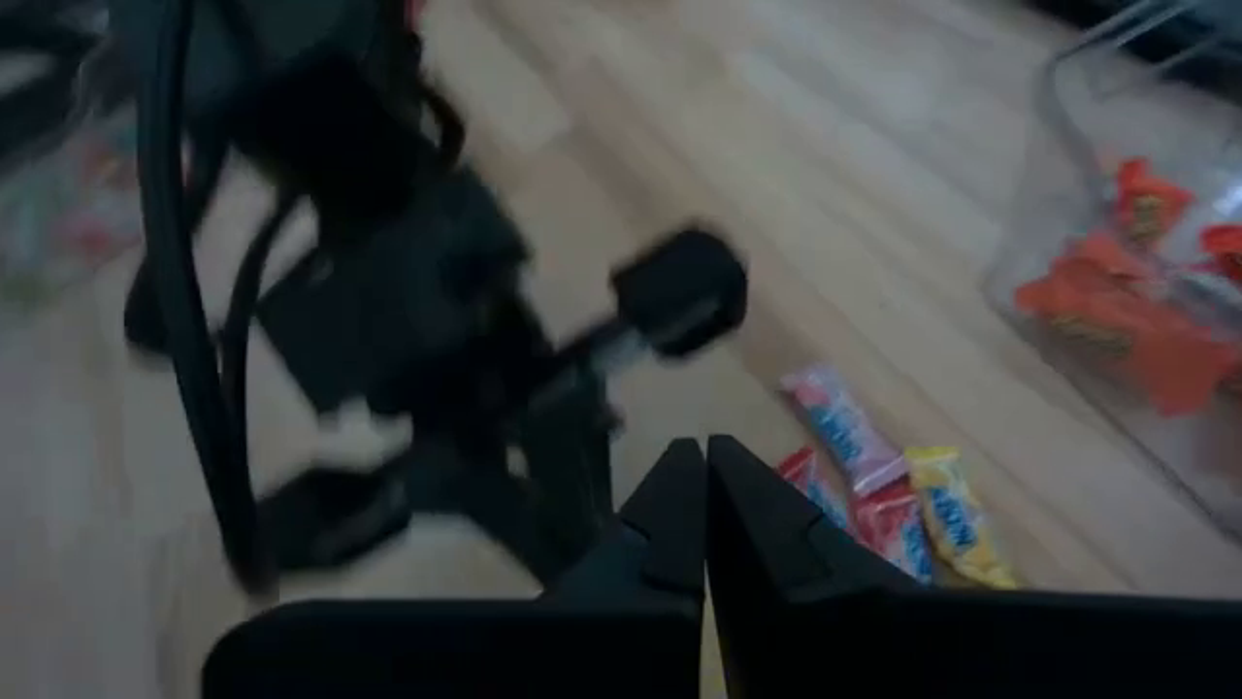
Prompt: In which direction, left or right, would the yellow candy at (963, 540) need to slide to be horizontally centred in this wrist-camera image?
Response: left

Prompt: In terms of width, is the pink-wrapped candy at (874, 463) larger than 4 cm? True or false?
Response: false

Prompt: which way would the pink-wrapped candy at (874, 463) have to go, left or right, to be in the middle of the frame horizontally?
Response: left

